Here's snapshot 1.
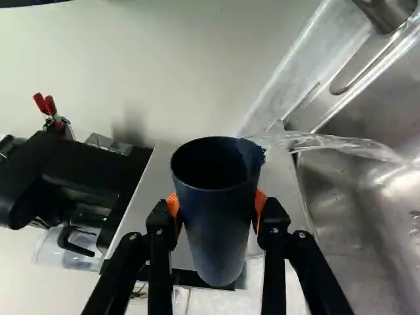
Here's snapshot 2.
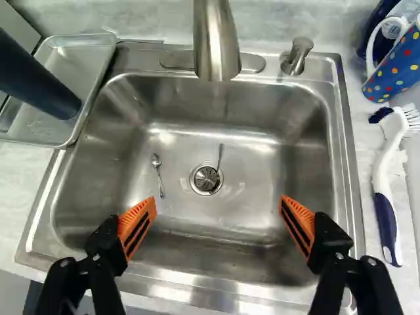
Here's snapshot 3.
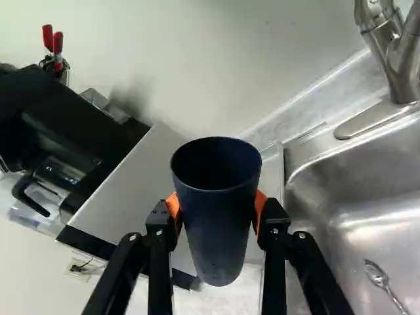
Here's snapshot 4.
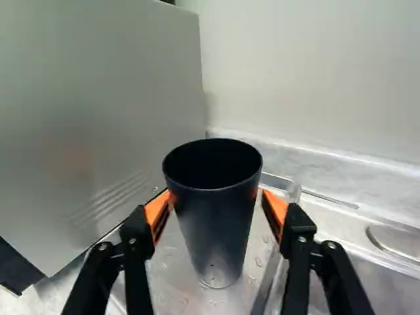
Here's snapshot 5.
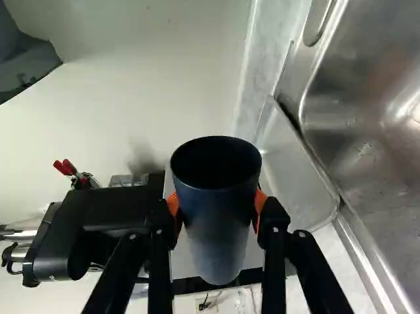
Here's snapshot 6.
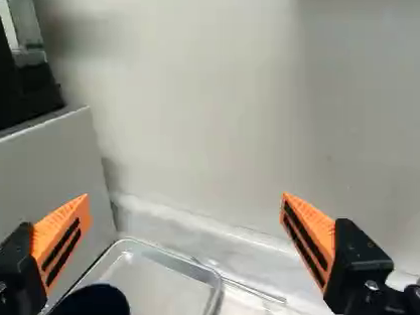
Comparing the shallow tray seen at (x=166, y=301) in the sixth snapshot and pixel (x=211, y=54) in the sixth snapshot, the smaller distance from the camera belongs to pixel (x=211, y=54) in the sixth snapshot.
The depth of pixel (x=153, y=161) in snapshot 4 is 27.7 cm.
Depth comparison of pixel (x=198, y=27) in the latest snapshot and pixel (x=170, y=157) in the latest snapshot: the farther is pixel (x=170, y=157) in the latest snapshot.
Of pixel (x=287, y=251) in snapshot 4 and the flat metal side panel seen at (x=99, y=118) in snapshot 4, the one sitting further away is the flat metal side panel seen at (x=99, y=118) in snapshot 4.
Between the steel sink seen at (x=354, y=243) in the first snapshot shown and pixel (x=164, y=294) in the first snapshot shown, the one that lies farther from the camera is the steel sink seen at (x=354, y=243) in the first snapshot shown.
